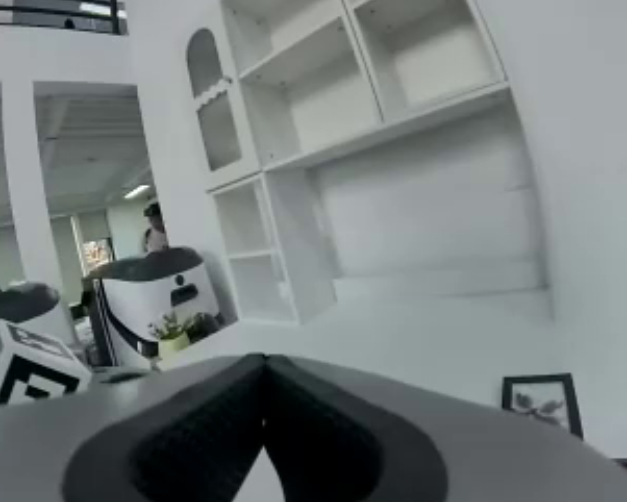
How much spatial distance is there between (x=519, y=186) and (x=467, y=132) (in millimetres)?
211

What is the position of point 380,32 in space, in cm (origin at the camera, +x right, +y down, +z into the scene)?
(21.4, -63.1, 79.1)

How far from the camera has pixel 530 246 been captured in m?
0.822

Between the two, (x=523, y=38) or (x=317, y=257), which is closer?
(x=523, y=38)

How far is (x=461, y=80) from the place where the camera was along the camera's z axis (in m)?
0.782

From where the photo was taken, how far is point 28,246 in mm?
1408

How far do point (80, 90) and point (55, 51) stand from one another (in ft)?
1.128

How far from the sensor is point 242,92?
2.943 feet

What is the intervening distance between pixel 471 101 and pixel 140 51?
2240 millimetres

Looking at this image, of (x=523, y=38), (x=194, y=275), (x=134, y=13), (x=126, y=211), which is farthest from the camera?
(x=126, y=211)

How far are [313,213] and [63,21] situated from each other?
8.871 ft

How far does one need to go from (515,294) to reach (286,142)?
33.69 inches

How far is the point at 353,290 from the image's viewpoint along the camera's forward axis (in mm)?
1149

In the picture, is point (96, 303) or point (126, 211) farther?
point (126, 211)

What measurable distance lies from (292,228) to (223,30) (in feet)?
2.329

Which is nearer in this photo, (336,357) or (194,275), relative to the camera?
(336,357)

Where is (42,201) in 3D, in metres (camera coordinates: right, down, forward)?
(-1.618, -0.256, 1.468)

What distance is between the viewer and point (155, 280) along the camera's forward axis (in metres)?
1.350

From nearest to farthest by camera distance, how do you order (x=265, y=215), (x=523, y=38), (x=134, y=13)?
(x=523, y=38)
(x=265, y=215)
(x=134, y=13)

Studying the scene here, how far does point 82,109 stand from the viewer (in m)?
2.085

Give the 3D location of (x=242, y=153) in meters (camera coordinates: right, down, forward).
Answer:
(-0.222, -0.310, 0.945)

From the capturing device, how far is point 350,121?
3.264 feet

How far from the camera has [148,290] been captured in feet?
4.319
